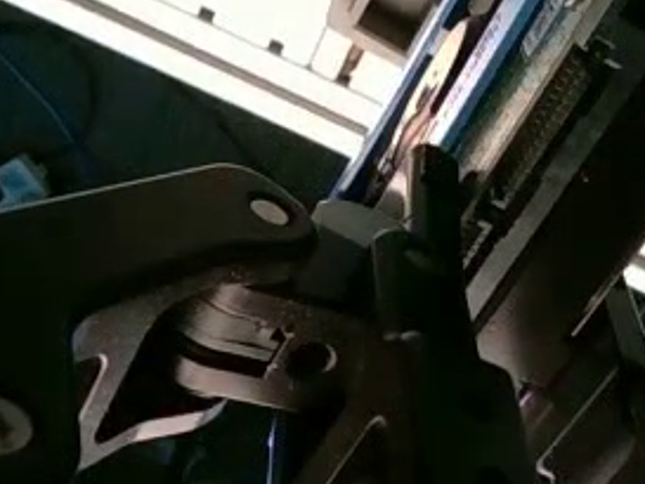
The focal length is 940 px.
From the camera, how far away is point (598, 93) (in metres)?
0.12

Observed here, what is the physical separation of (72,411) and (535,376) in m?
0.07

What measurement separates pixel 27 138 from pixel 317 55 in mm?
1048

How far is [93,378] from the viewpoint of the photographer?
9.6 centimetres

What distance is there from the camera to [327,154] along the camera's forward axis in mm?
1425

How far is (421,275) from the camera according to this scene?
113 mm

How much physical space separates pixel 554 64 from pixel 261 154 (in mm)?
1316

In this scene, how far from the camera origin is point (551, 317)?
13.0 cm

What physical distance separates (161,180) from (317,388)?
3.1 cm

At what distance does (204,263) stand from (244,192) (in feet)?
0.05

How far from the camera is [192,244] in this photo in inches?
4.03

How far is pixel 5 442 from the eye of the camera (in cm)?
7.3

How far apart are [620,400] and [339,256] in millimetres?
43

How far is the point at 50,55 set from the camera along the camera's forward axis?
1406mm

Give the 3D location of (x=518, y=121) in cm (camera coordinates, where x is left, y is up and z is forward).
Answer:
(-2.9, 1.7, 13.5)

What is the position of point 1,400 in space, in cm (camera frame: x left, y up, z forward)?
(2.5, -1.3, 7.6)

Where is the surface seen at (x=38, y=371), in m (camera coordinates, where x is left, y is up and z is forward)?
(0.023, -0.011, 0.080)

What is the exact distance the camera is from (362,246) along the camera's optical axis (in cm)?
12.3
